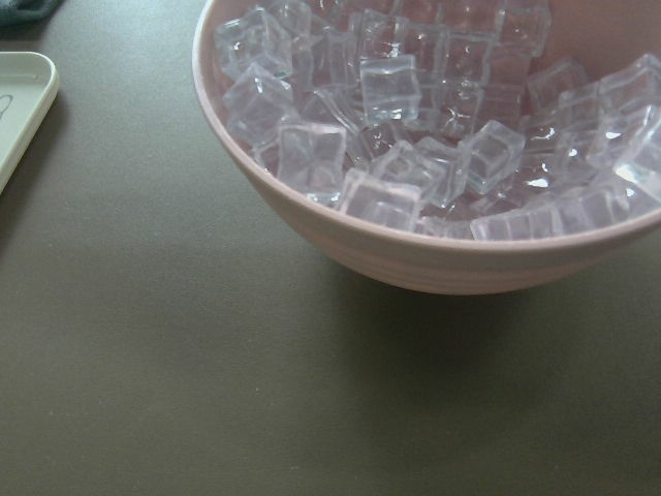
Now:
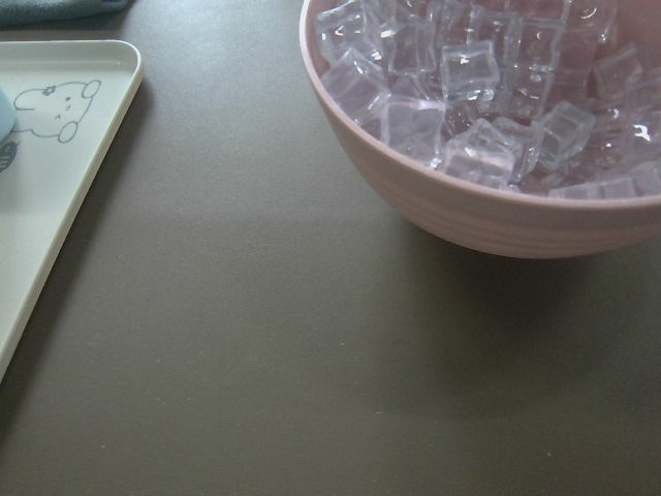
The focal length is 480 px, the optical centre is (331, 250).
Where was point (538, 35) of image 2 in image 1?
[467, 49]
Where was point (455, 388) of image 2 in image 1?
[379, 437]
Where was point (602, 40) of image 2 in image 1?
[536, 54]
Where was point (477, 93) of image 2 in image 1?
[399, 112]
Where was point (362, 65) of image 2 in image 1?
[264, 83]
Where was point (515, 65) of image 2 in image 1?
[444, 81]
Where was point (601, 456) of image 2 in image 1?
out of view
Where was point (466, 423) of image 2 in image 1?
[388, 477]
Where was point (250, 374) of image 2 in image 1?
[153, 426]
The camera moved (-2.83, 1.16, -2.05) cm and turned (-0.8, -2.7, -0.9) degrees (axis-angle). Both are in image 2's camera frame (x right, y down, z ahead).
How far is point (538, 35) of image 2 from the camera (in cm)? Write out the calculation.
In image 1: (467, 49)
Lens distortion: small
With the camera's turn undone = (467, 49) rotated by (0.8, 2.7, 0.9) degrees = (496, 40)
Shift in x = 496 - 538 = -42 px
Pixels from centre = 496 - 331 = 165 px
Depth = (focal length * move right - pixels from centre * move ahead) / shift = (480 * (-2.83) - 165 * (-2.05)) / (-42) = (-1358.4 - (-338.25)) / (-42) = -1020.15 / (-42) = 24.3 cm
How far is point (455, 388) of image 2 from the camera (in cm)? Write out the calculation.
In image 1: (379, 437)
Lens distortion: small
With the camera's turn undone = (379, 437) rotated by (0.8, 2.7, 0.9) degrees = (399, 431)
Shift in x = 399 - 455 = -56 px
Pixels from centre = 399 - 331 = 68 px
Depth = (focal length * move right - pixels from centre * move ahead) / shift = (480 * (-2.83) - 68 * (-2.05)) / (-56) = (-1358.4 - (-139.4)) / (-56) = -1219 / (-56) = 21.8 cm
